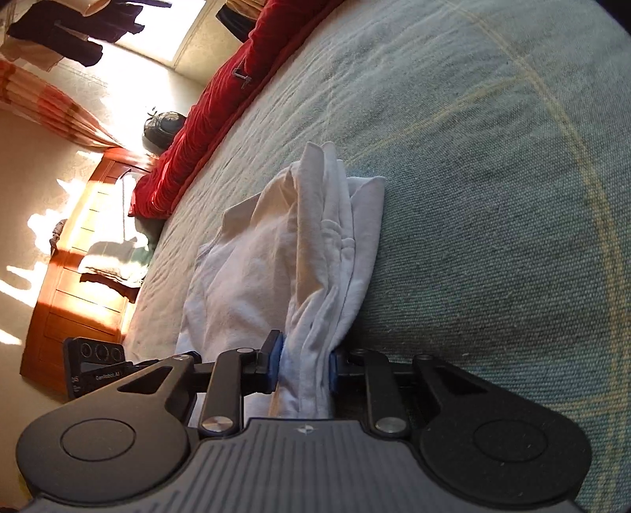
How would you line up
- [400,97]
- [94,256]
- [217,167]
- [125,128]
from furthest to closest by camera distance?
[125,128] → [94,256] → [217,167] → [400,97]

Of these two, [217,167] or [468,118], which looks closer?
[468,118]

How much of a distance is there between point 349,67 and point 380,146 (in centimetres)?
15.8

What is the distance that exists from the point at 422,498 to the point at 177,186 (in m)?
1.215

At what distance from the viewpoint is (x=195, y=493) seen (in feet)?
0.117

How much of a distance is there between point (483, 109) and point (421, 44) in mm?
112

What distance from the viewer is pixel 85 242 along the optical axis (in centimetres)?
126.6

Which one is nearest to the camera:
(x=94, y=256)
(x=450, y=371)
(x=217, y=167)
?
(x=450, y=371)

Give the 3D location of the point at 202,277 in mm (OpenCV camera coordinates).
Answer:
(-106, 7, 289)

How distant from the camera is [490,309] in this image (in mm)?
88

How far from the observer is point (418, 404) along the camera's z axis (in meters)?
0.075

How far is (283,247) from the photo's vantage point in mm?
149

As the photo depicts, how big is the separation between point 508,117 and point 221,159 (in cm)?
64.0

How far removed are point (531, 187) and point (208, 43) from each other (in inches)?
105.94

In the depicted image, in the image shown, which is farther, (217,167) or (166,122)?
(166,122)

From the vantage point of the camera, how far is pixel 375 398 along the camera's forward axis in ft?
0.223

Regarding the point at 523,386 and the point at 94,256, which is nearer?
the point at 523,386

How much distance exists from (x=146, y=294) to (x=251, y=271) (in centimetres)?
89.3

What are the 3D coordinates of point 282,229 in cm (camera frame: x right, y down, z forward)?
(-1.2, -2.1, 15.3)

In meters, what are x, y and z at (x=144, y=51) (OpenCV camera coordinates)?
(-1.480, -2.020, 1.829)

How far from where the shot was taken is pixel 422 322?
10.9 cm

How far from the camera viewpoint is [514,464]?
0.036 meters

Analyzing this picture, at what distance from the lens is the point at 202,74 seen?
2110 mm
